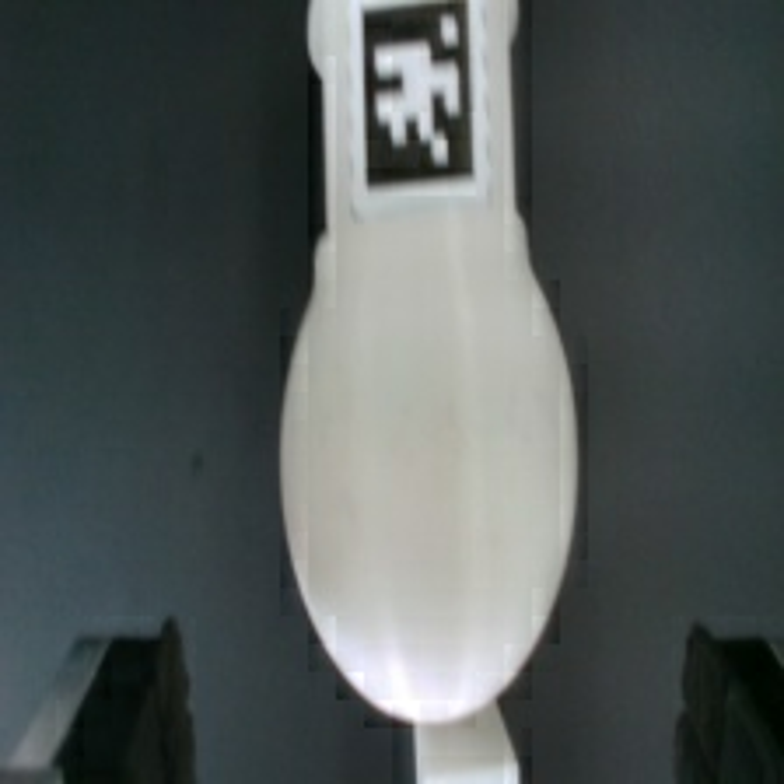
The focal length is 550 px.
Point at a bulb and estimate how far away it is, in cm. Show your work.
Location: (428, 456)
Edge pixels: (295, 360), (561, 360)
Size in pixels = 561 − 295 = 266 px
Real size ≈ 5.0 cm
Depth = focal length × real size / size in pixels = 550 × 5.0 / 266 = 10.3 cm
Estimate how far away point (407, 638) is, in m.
0.098
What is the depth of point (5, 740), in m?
0.142
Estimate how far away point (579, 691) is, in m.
0.149
